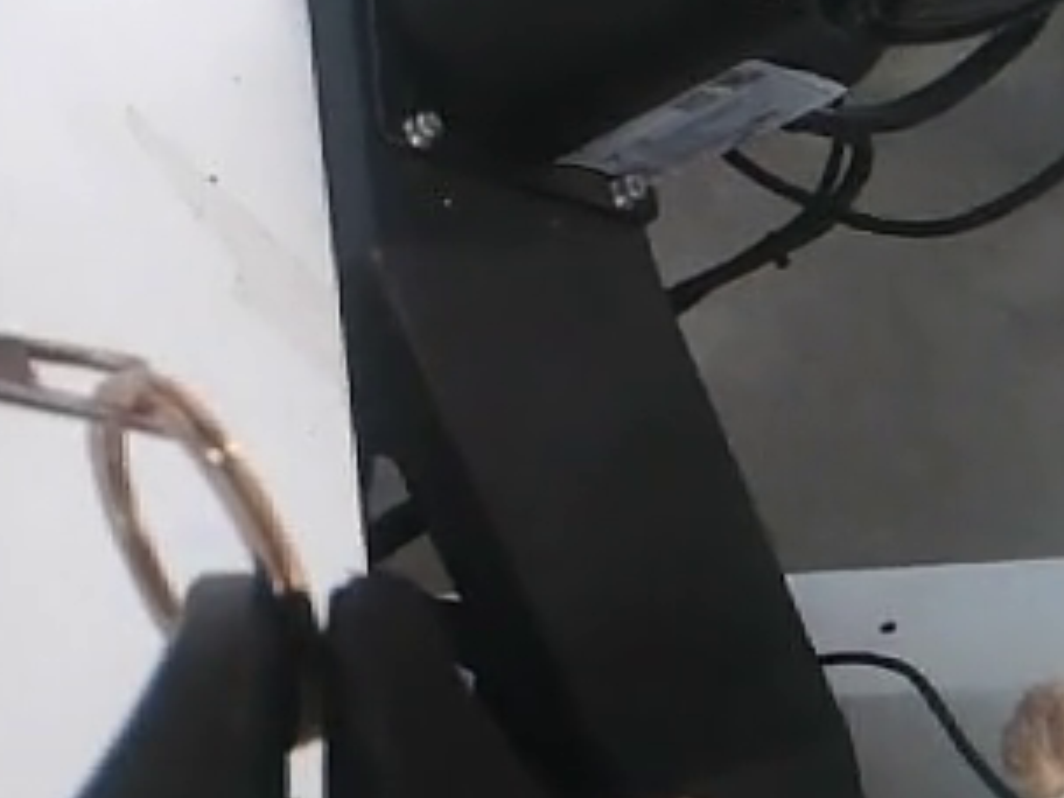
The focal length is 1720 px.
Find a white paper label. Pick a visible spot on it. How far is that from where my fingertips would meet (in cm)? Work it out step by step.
Where the fingertips would meet: pixel (304, 703), depth ≈ 12.0 cm
White paper label: pixel (754, 96), depth ≈ 41.6 cm
Forward = object depth − fingertip depth = 41.6 − 12.0 = 29.6 cm
Right of the fingertips ≈ 11.2 cm
Down from the fingertips ≈ -6.8 cm
Distance = √(forward² + right² + down²) = √(29.6² + 11.2² + (-6.8)²) = 32.4 cm
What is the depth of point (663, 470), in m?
0.486
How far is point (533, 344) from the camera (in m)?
0.440
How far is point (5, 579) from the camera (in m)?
0.314
